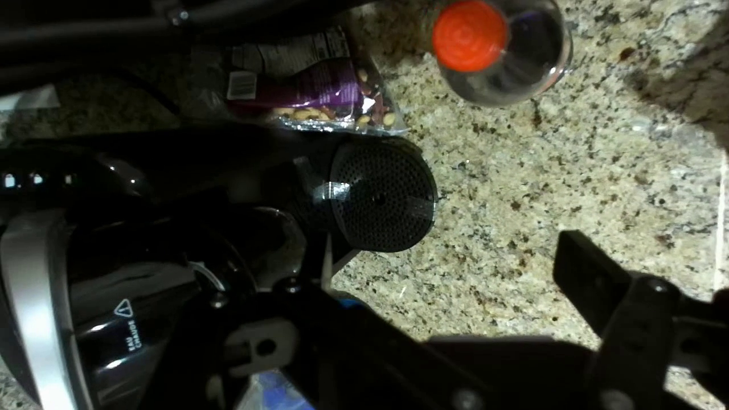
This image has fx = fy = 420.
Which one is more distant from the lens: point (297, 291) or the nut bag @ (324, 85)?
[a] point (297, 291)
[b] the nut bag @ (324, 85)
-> b
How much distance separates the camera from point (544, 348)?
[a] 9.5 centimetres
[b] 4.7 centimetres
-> a
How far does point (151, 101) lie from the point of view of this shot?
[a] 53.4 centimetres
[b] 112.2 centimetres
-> a
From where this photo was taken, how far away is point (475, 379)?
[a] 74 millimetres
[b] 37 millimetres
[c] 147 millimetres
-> a
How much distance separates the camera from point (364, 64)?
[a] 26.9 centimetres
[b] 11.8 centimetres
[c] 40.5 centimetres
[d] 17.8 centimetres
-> c
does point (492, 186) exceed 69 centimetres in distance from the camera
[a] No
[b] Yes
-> a
